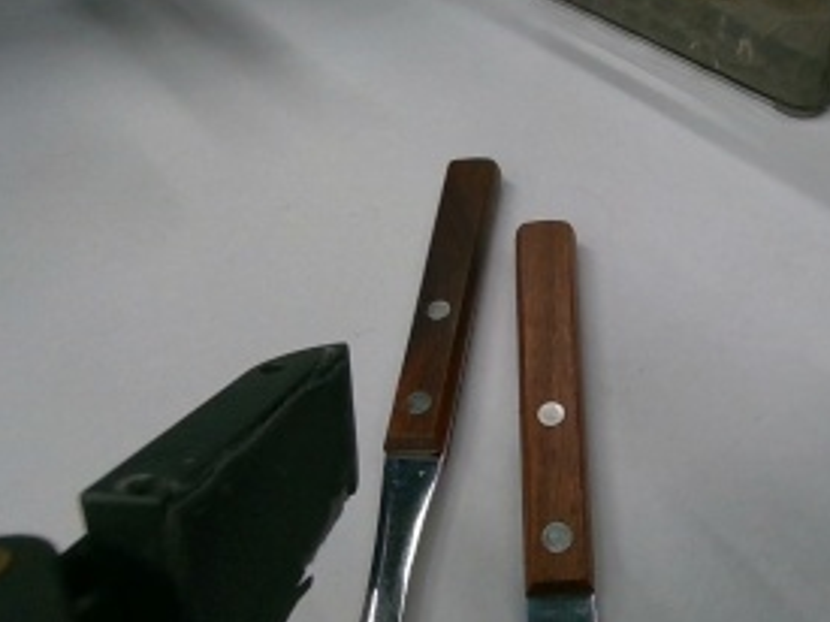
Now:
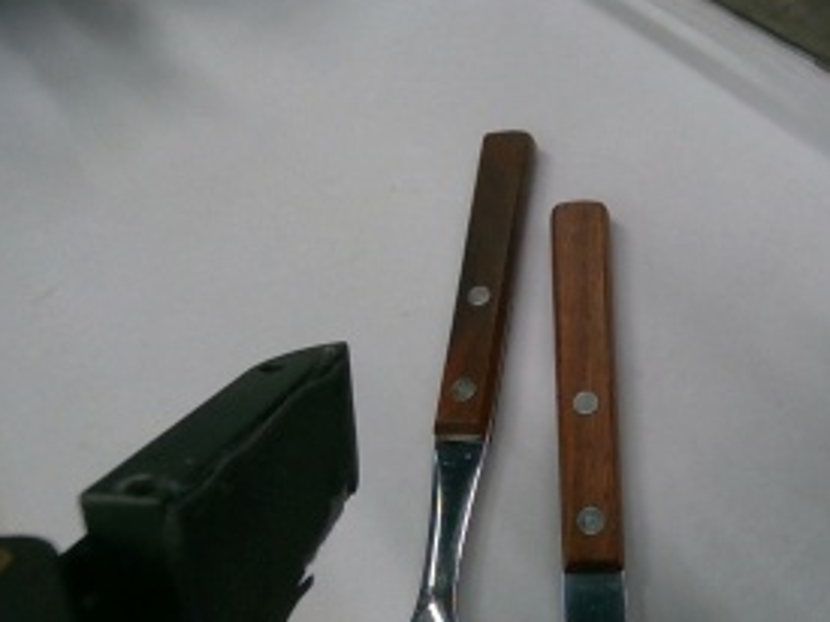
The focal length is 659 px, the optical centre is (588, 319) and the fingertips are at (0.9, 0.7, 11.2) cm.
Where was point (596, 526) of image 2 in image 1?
[562, 543]
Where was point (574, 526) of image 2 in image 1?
[538, 544]
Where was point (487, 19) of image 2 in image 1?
[455, 66]
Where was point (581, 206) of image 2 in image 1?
[546, 225]
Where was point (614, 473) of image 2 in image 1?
[582, 488]
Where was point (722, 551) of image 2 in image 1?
[702, 573]
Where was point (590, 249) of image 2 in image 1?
[555, 264]
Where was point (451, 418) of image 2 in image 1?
[404, 432]
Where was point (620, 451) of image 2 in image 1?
[588, 469]
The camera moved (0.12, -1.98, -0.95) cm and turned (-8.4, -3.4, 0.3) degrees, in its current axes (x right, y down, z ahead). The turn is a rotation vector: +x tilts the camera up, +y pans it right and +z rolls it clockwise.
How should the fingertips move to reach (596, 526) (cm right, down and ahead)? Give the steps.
Same point in image 1: (562, 543)
Lens distortion: small
Corrected for the turn = (562, 543) rotated by (8.4, 3.4, -0.3) degrees = (602, 440)
Disparity in y = 440 - 526 = -86 px
Pixels from centre = 440 - 319 = 121 px
Depth = (focal length · move down - pixels from centre · move ahead) / disparity = (659 · (-1.98) - 121 · (-0.95)) / (-86) = (-1304.82 - (-114.95)) / (-86) = -1189.87 / (-86) = 13.8 cm
Right of the camera = (x - centre x) · depth / focal length = (596 - 588) · 13.8 / 659 = 0.2 cm
Down from the camera = (y - centre y) · depth / focal length = (526 - 319) · 13.8 / 659 = 4.3 cm
Offset = (right, down, depth) - fingertips = (0.2, 4.3, 13.8) - (0.9, 0.7, 11.2) = (-0.7, 3.6, 2.6) cm
Would closing now pinch that exact spot? no
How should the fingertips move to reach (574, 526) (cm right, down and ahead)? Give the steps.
Same point in image 1: (538, 544)
Lens distortion: small
Corrected for the turn = (538, 544) rotated by (8.4, 3.4, -0.3) degrees = (579, 440)
Disparity in y = 440 - 526 = -86 px
Pixels from centre = 440 - 319 = 121 px
Depth = (focal length · move down - pixels from centre · move ahead) / disparity = (659 · (-1.98) - 121 · (-0.95)) / (-86) = (-1304.82 - (-114.95)) / (-86) = -1189.87 / (-86) = 13.8 cm
Right of the camera = (x - centre x) · depth / focal length = (574 - 588) · 13.8 / 659 = -0.3 cm
Down from the camera = (y - centre y) · depth / focal length = (526 - 319) · 13.8 / 659 = 4.3 cm
Offset = (right, down, depth) - fingertips = (-0.3, 4.3, 13.8) - (0.9, 0.7, 11.2) = (-1.2, 3.6, 2.6) cm
Would closing now pinch that exact spot? no
